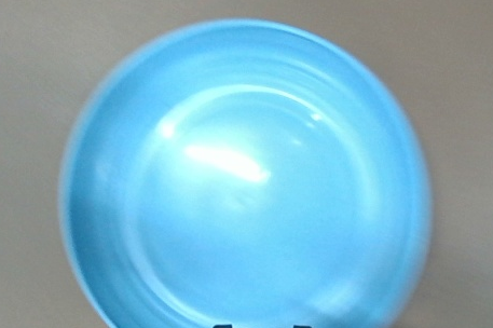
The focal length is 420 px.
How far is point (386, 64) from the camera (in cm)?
24.2
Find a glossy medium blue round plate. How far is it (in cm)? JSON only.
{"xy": [244, 181], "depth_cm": 24.7}
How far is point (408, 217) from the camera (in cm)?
22.2
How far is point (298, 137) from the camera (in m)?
0.243
